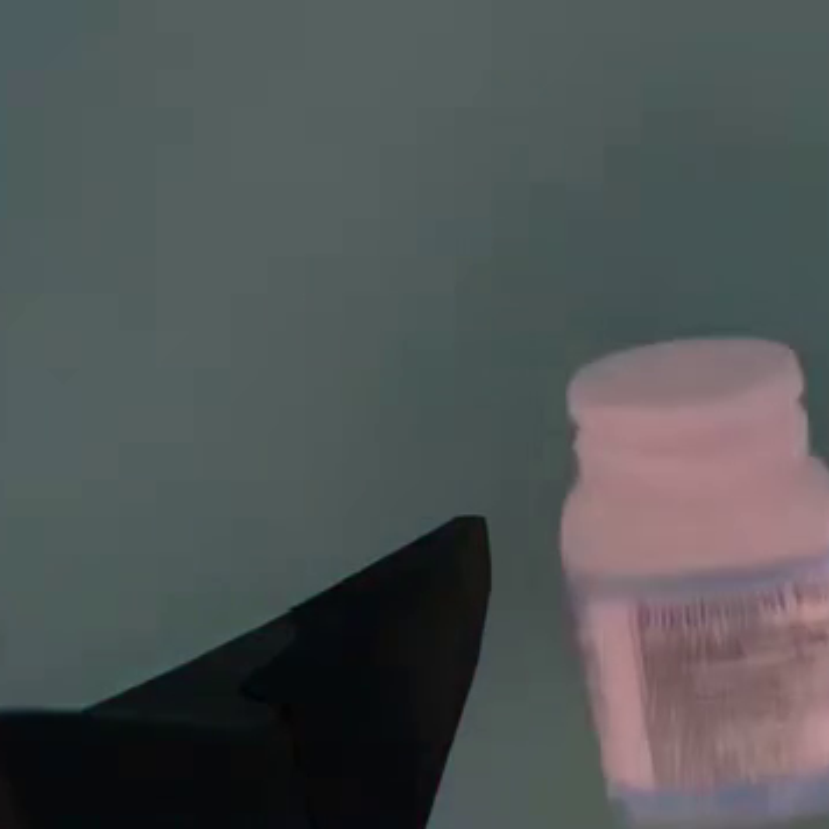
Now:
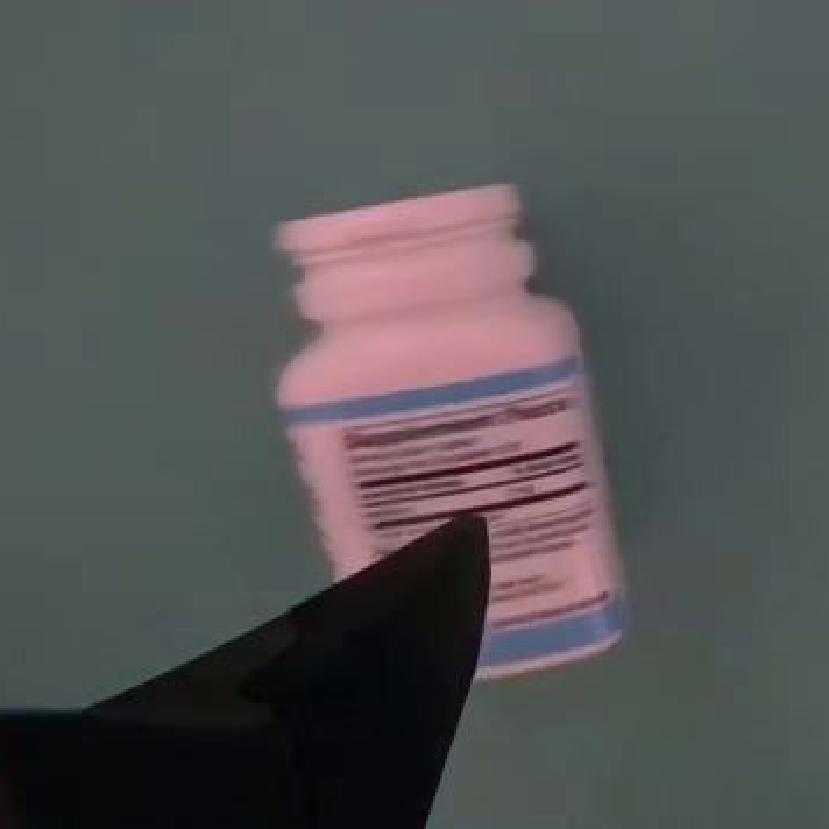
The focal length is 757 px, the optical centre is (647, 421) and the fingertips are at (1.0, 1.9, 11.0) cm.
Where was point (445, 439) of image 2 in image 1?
[727, 615]
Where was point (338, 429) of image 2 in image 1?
[632, 602]
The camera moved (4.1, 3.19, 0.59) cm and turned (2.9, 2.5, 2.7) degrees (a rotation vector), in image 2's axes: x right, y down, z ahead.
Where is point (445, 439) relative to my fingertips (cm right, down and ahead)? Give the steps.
Match in image 1: (727, 615)
Lens distortion: small
Without the rotation = (727, 615) rotated by (-2.9, -2.5, -2.7) degrees = (705, 652)
Shift in x = 705 - 445 = 260 px
Pixels from centre = 705 - 647 = 58 px
Depth = (focal length × move right - pixels from centre × move ahead) / shift = (757 × 4.1 - 58 × 0.59) / 260 = (3103.7 - 34.22) / 260 = 3069.48 / 260 = 11.8 cm
Right of the camera = (x - centre x) × depth / focal length = (445 - 647) × 11.8 / 757 = -3.1 cm
Down from the camera = (y - centre y) × depth / focal length = (439 - 421) × 11.8 / 757 = 0.3 cm
Offset = (right, down, depth) - fingertips = (-3.1, 0.3, 11.8) - (1.0, 1.9, 11.0) = (-4.1, -1.6, 0.8) cm
Would closing now pinch that exact spot? maybe
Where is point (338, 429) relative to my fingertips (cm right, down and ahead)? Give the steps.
Match in image 1: (632, 602)
Lens distortion: small
Without the rotation = (632, 602) rotated by (-2.9, -2.5, -2.7) degrees = (608, 645)
Shift in x = 608 - 338 = 270 px
Pixels from centre = 608 - 647 = -39 px
Depth = (focal length × move right - pixels from centre × move ahead) / shift = (757 × 4.1 - (-39) × 0.59) / 270 = (3103.7 - (-23.01)) / 270 = 3126.71 / 270 = 11.6 cm
Right of the camera = (x - centre x) × depth / focal length = (338 - 647) × 11.6 / 757 = -4.7 cm
Down from the camera = (y - centre y) × depth / focal length = (429 - 421) × 11.6 / 757 = 0.1 cm
Offset = (right, down, depth) - fingertips = (-4.7, 0.1, 11.6) - (1.0, 1.9, 11.0) = (-5.7, -1.8, 0.6) cm
Would closing now pinch that exact spot? no
